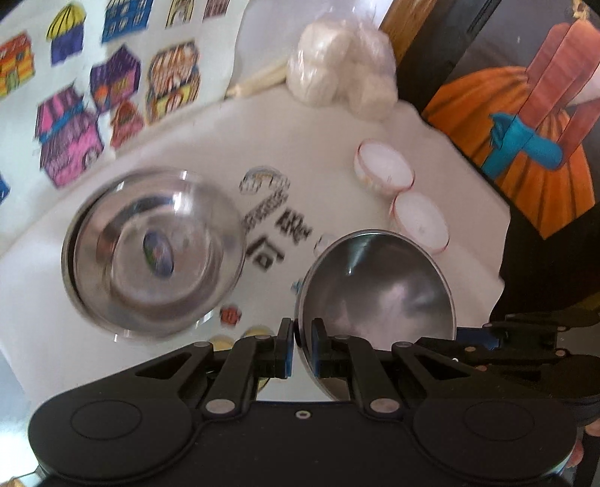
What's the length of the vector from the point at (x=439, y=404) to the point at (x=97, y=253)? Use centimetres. 25.9 centimetres.
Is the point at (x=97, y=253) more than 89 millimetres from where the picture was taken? Yes.
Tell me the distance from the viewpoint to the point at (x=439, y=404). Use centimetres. 5.6 centimetres.
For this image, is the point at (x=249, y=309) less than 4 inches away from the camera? No.
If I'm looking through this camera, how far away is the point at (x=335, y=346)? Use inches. 4.2 inches.
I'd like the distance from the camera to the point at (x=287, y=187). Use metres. 0.318 metres.
